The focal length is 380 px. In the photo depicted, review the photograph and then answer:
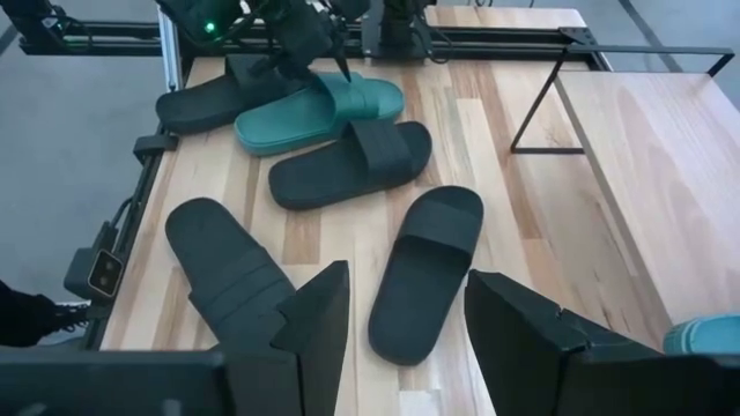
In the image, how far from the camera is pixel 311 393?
0.065 metres

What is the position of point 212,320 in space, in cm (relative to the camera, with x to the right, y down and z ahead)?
(-15.8, 11.1, 36.9)

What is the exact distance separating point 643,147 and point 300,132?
421 millimetres

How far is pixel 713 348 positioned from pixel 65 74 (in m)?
2.562

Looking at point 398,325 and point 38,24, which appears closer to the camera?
point 398,325

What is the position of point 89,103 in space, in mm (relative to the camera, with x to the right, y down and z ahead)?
(-1364, -509, 1796)

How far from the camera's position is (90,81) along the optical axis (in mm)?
1882

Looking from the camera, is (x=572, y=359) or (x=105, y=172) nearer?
(x=572, y=359)

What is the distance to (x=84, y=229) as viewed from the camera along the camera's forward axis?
4.689 feet

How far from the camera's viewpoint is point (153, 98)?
182.3 cm

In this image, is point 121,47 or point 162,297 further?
point 121,47

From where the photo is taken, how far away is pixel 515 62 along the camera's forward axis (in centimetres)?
70.0

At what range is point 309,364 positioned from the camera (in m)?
0.063

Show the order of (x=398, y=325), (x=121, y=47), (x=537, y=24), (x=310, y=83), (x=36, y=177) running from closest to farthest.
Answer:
(x=398, y=325), (x=310, y=83), (x=121, y=47), (x=537, y=24), (x=36, y=177)

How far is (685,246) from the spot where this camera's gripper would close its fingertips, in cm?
34.8

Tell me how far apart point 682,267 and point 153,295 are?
0.536m

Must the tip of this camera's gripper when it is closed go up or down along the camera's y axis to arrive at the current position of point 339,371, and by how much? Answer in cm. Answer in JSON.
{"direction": "down", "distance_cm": 2.1}

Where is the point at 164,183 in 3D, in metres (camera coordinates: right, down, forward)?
(-0.287, -0.035, 0.519)

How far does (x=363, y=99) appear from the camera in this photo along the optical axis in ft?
1.795

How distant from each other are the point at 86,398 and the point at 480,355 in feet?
0.263

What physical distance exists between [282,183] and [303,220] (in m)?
0.055

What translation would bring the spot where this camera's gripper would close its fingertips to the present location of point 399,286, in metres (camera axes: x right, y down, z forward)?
(0.021, 0.069, 0.313)

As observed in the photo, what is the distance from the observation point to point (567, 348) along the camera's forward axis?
0.060 meters

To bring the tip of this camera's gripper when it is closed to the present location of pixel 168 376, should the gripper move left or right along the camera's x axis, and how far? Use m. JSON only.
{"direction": "left", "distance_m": 0.030}

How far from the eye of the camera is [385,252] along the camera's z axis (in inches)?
18.77

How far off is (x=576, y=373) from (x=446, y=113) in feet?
1.961

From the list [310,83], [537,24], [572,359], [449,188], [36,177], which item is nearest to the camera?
[572,359]
